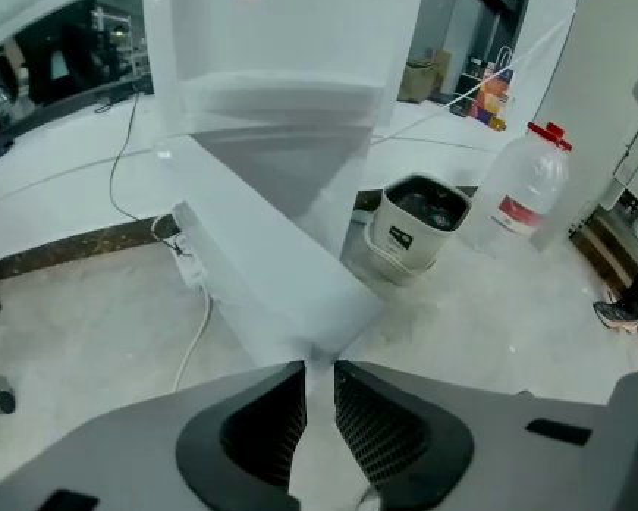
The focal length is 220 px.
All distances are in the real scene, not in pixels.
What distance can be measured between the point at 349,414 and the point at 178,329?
491 millimetres

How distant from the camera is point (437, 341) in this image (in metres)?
0.501

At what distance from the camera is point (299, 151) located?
33.2 cm

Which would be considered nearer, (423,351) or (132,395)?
(132,395)

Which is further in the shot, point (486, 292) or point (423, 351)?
point (486, 292)

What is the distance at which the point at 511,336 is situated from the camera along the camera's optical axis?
521 millimetres

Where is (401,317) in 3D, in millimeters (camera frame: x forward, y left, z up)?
(537, -210, -160)

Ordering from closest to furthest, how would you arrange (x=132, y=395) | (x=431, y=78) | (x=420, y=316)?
(x=132, y=395), (x=420, y=316), (x=431, y=78)

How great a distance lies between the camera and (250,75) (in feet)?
0.651

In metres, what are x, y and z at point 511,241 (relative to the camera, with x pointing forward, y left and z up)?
(0.649, -0.692, 0.048)

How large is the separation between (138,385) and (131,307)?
0.198 metres

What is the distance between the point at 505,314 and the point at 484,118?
86.8 cm

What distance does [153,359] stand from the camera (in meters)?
0.388

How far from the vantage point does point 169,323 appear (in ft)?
1.463

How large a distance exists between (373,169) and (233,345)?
0.648 metres

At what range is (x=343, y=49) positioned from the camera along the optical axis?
0.211 metres

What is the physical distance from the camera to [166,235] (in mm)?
582
